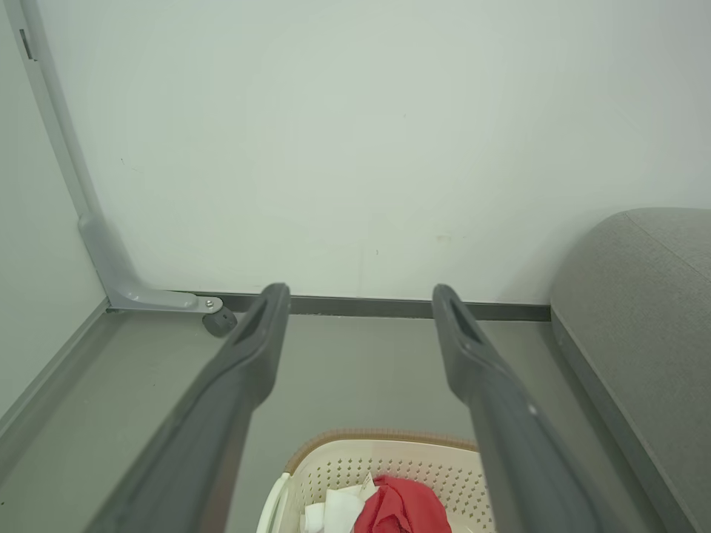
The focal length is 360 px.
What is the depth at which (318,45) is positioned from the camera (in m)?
0.533

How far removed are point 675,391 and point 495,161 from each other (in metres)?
0.435

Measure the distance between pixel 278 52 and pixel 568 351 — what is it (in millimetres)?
724

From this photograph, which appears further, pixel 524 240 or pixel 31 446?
pixel 524 240

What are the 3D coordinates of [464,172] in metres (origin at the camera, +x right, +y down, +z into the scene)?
(0.193, -0.167, 0.647)

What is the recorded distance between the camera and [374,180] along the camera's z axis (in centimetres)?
65.1

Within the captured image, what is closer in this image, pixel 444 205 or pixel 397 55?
pixel 397 55

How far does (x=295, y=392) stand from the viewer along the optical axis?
0.646 meters

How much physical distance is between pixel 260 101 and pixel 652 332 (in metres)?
0.677

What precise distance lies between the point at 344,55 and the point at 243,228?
1.130ft

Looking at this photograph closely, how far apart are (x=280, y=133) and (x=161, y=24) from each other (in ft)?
0.707

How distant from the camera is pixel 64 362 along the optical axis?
58.0cm

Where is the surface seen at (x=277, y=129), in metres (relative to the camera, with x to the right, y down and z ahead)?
(-0.126, -0.222, 0.597)

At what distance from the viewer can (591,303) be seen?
2.048ft

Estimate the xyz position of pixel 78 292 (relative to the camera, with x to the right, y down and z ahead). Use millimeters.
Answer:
(-482, 46, 618)

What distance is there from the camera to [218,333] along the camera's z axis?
0.721 metres

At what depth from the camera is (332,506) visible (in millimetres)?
431

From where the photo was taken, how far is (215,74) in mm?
549

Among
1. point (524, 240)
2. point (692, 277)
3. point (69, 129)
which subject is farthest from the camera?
point (524, 240)

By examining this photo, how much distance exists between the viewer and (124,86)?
55.1 centimetres

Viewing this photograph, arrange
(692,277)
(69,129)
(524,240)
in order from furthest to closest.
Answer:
(524,240) > (69,129) > (692,277)

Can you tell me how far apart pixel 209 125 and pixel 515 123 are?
0.499 meters

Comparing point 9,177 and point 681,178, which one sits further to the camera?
point 681,178
